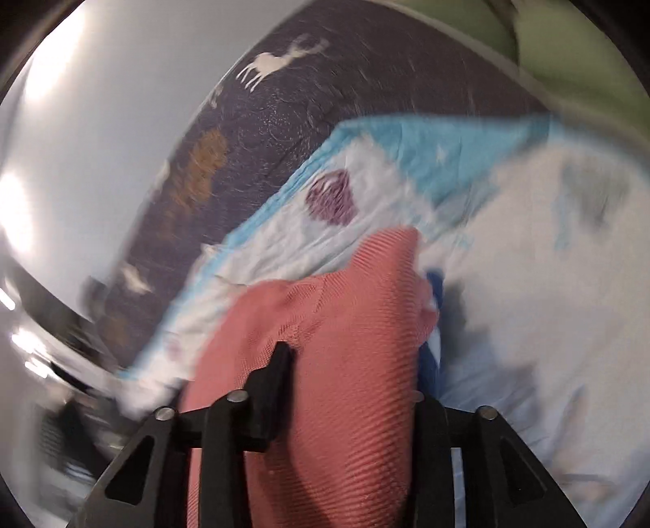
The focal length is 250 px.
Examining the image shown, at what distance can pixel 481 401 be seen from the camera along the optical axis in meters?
0.119

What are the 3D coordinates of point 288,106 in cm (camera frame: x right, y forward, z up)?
(-8.7, 45.3, 40.0)

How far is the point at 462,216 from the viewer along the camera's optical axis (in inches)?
9.87

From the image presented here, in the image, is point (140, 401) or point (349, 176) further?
point (140, 401)

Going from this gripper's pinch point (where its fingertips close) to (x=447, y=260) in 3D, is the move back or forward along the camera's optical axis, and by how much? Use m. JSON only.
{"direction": "forward", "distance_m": 0.088}

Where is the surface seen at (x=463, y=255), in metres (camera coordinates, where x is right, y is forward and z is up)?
(0.125, 0.204, 0.027)

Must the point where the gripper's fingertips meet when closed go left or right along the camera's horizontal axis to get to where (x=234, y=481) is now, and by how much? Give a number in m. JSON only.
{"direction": "left", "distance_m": 0.025}

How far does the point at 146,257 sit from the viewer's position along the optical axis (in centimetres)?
78.2

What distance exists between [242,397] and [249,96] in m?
0.715

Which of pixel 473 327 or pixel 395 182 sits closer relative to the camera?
pixel 473 327

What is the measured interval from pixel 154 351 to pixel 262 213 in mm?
712

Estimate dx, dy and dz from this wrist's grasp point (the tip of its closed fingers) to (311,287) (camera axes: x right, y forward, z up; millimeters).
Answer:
(-10, 23, 35)

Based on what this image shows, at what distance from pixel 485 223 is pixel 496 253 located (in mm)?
50

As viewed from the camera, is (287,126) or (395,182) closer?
(395,182)

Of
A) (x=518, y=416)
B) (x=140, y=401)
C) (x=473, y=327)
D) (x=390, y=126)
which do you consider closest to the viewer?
(x=518, y=416)

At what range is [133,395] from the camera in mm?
839

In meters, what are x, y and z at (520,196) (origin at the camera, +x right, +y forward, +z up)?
(0.203, 0.193, 0.094)

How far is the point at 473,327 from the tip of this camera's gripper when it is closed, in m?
0.105

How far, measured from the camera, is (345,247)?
0.370m

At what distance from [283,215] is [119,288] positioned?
1.017 metres

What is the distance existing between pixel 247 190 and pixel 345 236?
0.285 metres

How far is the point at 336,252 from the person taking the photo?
37.5cm

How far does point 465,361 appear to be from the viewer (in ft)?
0.466

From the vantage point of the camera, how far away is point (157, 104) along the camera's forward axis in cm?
57.2

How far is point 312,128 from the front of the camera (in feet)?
1.412

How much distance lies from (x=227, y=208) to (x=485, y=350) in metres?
0.579

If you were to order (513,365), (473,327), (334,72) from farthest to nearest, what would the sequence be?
(334,72) > (473,327) > (513,365)
